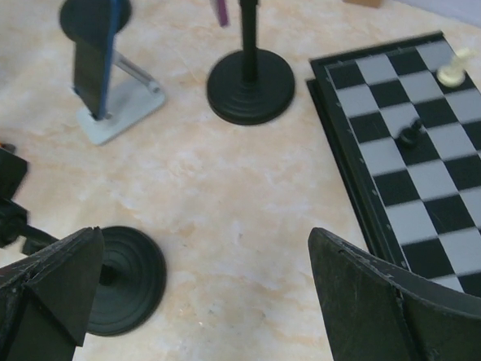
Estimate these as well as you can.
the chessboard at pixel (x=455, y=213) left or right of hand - Right
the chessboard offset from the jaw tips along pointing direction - 110 mm
